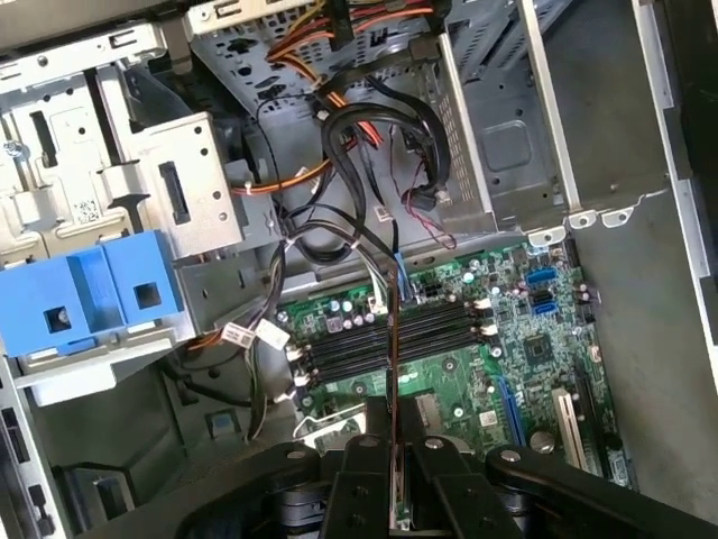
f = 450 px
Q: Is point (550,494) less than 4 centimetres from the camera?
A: no
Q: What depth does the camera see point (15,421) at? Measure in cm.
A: 21
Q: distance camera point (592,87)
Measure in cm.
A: 27
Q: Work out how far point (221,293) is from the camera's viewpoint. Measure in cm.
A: 25
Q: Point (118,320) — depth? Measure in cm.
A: 20
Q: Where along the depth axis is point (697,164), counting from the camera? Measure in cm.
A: 19
